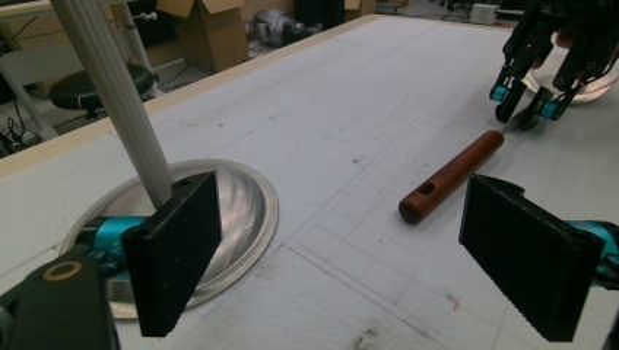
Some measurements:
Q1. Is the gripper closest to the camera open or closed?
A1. The gripper closest to the camera is open.

Q2. For my lab report, what is the width of the handle seen at [454, 175] (inches)? Digits only.
A2. 0.7

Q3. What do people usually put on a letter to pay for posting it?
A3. A postage stamp

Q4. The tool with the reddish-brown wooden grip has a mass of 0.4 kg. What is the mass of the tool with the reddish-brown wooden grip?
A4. Its mass is 0.4 kg.

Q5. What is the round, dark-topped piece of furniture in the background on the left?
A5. Stool

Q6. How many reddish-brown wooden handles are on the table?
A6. Just one

Q7. Checking: how far is the handle seen at [454, 175] from my camera right now (inches)? Digits only.
A7. 9.2

